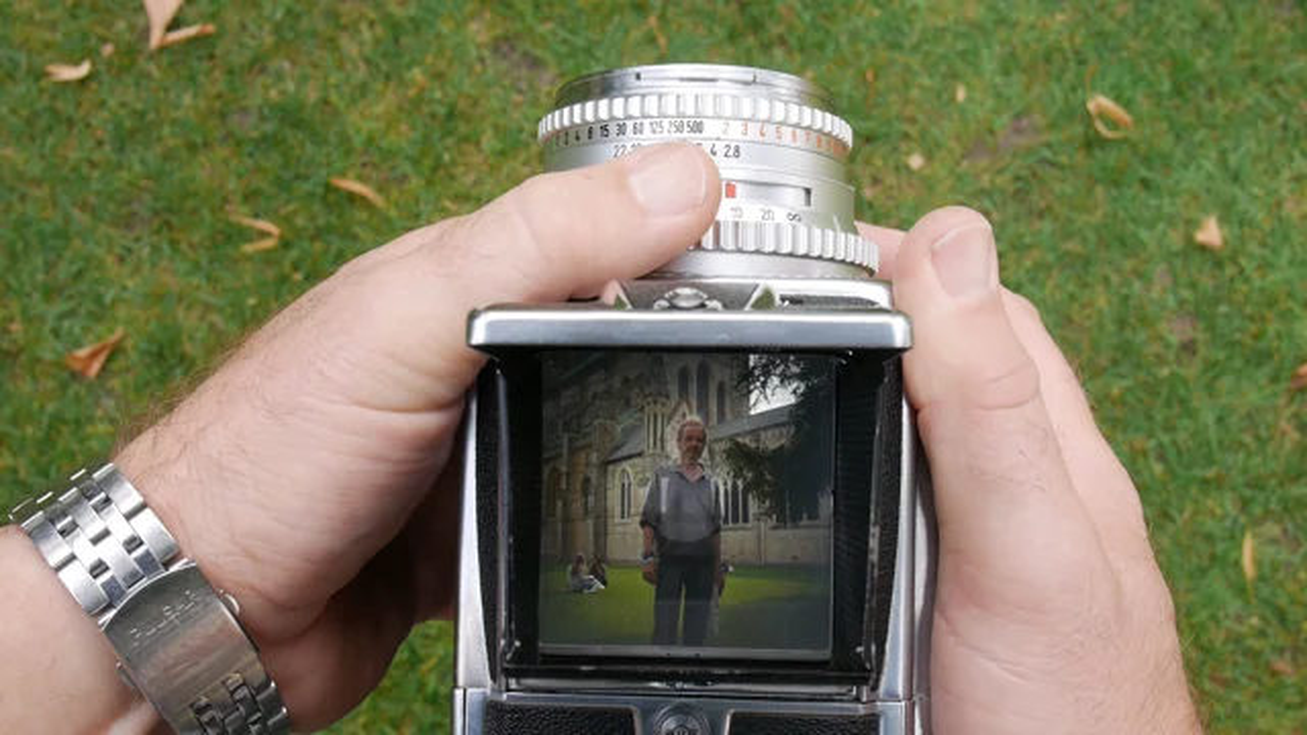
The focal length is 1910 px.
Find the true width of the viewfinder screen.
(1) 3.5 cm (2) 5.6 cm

(2)

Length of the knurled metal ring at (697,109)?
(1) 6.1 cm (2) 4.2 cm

(1)

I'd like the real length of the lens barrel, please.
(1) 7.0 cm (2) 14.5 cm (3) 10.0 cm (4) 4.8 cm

(1)

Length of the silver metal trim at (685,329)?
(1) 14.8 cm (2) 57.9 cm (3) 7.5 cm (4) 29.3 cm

(3)

